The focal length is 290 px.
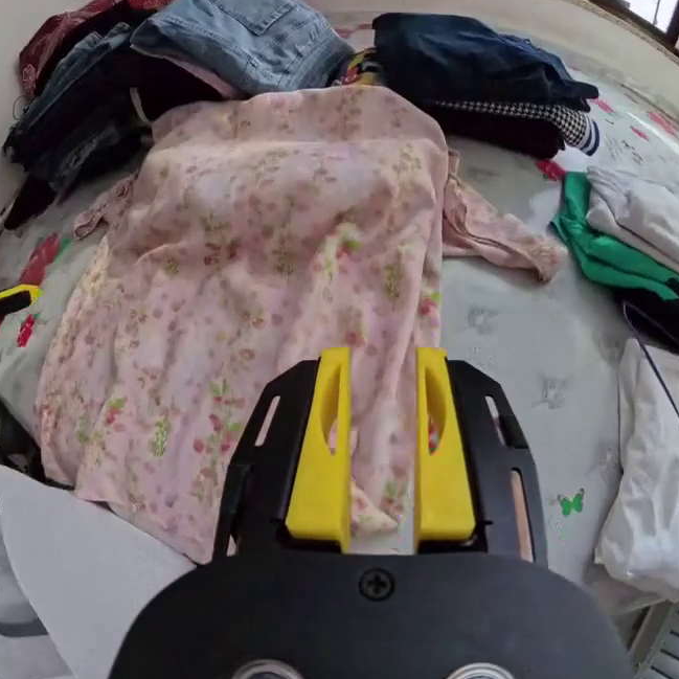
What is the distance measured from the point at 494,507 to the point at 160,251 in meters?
0.58

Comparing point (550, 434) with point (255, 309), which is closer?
point (550, 434)

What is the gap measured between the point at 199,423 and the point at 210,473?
67 mm

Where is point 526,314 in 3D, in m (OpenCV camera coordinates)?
(0.260, -0.039, 0.359)

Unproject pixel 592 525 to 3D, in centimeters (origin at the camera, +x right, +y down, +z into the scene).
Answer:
(32.2, 23.6, 23.8)

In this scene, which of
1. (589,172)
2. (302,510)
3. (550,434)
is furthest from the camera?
(589,172)

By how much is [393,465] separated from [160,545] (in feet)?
1.09

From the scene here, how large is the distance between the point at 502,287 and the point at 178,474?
51.1 cm

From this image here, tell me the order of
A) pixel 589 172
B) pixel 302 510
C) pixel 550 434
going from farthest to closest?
1. pixel 589 172
2. pixel 550 434
3. pixel 302 510

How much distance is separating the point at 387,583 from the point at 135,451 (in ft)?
1.44

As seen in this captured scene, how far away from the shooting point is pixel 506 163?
0.49 meters

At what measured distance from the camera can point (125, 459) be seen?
1.115 feet

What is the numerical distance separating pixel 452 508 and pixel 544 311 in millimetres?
411

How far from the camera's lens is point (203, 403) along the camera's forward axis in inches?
14.35

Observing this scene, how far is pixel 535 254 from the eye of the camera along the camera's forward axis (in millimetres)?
352

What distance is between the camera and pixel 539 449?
290mm

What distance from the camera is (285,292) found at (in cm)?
39.7

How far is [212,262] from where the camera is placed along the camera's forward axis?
44.0 centimetres

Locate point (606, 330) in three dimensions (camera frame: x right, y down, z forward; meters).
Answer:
(0.406, -0.021, 0.334)

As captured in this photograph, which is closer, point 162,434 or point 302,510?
point 302,510

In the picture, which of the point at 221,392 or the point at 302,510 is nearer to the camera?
the point at 302,510

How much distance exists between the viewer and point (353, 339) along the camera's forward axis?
1.200 ft

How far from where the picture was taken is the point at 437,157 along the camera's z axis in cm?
42.1
